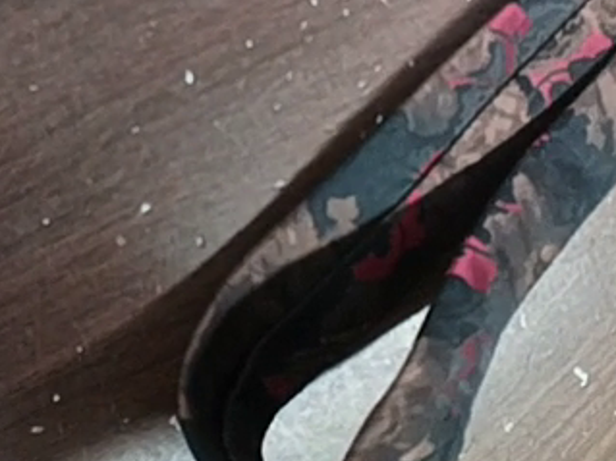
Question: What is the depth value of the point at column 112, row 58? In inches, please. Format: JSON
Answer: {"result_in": 6.0}

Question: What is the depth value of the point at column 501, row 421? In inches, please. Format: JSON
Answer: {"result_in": 7.5}

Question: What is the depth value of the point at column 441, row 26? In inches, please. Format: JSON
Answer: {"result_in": 7.1}

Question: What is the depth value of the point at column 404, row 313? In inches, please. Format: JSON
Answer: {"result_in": 7.0}

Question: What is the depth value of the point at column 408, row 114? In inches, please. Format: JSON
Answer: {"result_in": 7.0}

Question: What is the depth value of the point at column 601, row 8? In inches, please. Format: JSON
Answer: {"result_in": 7.7}

